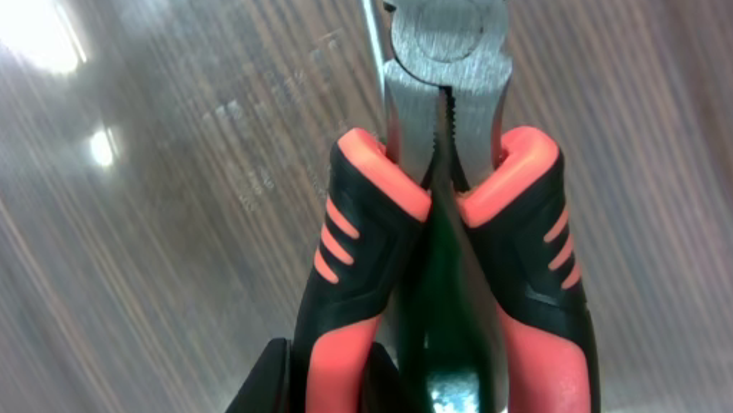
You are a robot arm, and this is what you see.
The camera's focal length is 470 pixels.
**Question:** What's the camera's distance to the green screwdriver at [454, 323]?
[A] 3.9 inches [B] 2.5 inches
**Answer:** A

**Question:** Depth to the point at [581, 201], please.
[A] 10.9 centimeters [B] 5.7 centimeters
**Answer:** A

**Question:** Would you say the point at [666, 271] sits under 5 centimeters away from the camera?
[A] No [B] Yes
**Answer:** A

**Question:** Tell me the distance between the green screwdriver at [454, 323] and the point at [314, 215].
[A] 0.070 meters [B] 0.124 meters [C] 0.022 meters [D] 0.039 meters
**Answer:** D

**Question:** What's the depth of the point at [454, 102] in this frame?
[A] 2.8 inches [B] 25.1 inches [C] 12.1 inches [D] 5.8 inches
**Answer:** A

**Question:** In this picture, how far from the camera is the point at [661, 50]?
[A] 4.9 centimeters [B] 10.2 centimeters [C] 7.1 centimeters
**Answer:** B

